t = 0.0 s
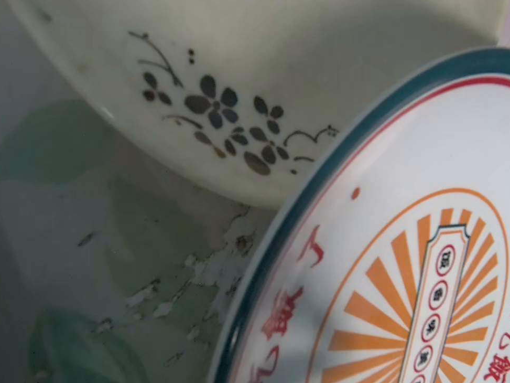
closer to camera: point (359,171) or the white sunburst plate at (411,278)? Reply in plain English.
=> Looks like point (359,171).
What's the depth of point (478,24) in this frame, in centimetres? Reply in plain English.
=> 12.8 cm from the camera.
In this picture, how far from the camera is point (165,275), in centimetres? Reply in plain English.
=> Point (165,275) sits about 9.5 cm away.
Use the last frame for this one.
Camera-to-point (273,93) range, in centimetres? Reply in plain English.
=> 10.4 cm from the camera.
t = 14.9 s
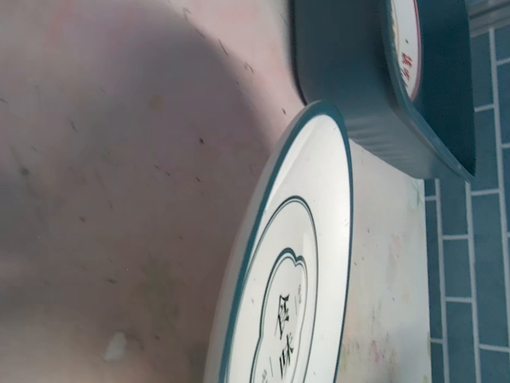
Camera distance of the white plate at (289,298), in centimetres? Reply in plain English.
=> The camera is 17.2 cm from the white plate at (289,298).
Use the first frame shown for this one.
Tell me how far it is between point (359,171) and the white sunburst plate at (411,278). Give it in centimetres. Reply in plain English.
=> Around 5.2 cm.
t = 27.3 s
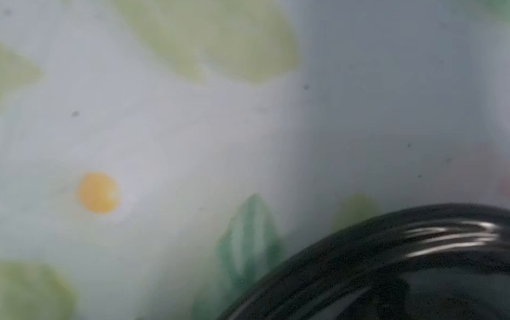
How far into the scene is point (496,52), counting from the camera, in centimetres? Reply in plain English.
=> It's roughly 8.9 cm from the lens.
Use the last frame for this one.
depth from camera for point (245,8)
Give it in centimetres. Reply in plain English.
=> About 8.2 cm.
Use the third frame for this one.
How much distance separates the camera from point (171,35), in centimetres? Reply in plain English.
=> I'd say 8.1 cm.
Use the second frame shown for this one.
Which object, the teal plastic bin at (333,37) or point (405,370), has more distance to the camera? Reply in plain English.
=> Looks like point (405,370).
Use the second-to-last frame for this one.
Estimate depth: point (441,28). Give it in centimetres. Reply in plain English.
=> Somewhere near 54.2 cm.
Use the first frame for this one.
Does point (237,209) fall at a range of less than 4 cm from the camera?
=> No.
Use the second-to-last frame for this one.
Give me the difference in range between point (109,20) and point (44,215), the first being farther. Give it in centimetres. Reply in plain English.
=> by 3.2 cm
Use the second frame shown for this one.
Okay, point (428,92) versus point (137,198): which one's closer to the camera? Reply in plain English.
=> Point (137,198), it seems.
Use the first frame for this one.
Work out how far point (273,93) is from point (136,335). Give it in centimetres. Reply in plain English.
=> About 7.2 cm.
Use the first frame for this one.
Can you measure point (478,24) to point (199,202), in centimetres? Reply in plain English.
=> Just about 11.4 cm.
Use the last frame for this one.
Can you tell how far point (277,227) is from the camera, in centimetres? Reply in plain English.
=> Point (277,227) sits about 8.6 cm away.
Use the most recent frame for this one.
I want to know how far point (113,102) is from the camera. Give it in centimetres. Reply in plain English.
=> I'd estimate 8.1 cm.
